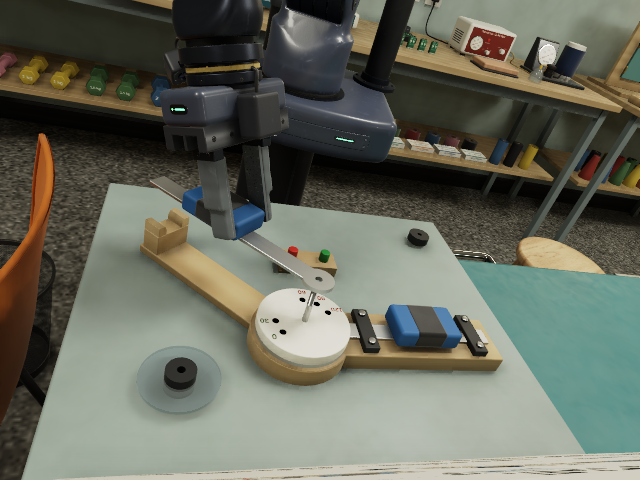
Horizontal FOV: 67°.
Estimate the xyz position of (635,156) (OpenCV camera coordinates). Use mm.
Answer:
(2020, -535, 3117)

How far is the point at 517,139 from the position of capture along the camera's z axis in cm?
286.7

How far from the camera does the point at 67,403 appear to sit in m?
0.373

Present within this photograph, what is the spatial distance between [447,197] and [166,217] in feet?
7.863

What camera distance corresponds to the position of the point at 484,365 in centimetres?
51.6

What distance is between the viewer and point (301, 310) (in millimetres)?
477

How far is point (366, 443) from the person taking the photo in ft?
1.355

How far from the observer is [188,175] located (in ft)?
7.378

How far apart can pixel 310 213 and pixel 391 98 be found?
202.8 cm

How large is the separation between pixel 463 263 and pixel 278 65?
17.97 inches

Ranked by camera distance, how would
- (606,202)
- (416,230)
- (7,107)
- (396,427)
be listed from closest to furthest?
1. (396,427)
2. (416,230)
3. (7,107)
4. (606,202)

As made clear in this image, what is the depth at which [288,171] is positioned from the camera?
3.818 ft

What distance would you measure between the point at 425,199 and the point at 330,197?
0.598m

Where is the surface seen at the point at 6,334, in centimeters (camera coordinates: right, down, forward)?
(-31.1, 9.4, 48.3)

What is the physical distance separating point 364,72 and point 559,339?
0.608 meters

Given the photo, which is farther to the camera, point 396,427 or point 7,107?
point 7,107

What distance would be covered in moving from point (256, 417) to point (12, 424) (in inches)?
39.92

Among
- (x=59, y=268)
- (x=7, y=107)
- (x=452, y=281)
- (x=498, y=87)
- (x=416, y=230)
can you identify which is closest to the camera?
(x=452, y=281)

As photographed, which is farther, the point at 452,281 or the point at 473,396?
the point at 452,281

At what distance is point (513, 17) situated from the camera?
2.429m

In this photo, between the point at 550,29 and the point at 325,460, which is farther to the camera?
the point at 550,29

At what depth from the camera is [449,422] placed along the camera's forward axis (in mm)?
455

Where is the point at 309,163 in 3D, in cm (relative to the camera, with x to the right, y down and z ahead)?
(-2.5, -18.4, 117.0)
